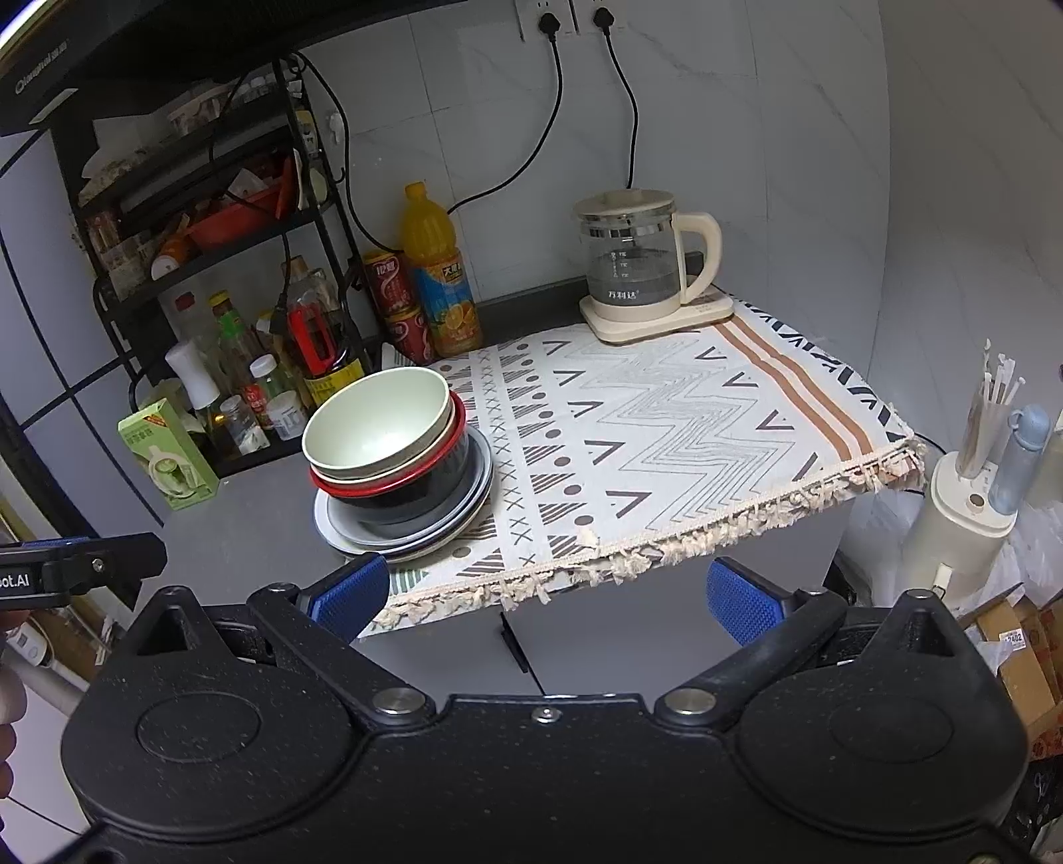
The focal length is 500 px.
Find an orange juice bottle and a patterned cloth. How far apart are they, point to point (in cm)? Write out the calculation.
Orange juice bottle: at (430, 241), depth ≈ 65.5 cm
Patterned cloth: at (636, 457), depth ≈ 51.6 cm
Offset in the image plane ≈ 39.8 cm
Depth offset = 65.5 - 51.6 = 13.9 cm
Total distance = sqrt(offset in the image plane^2 + depth offset^2) = sqrt(39.8^2 + 13.9^2) = 42.2 cm
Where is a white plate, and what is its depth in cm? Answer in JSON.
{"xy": [345, 520], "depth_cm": 45.4}
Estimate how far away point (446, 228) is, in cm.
65.9
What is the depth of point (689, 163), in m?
0.744
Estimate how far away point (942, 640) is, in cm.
6.2
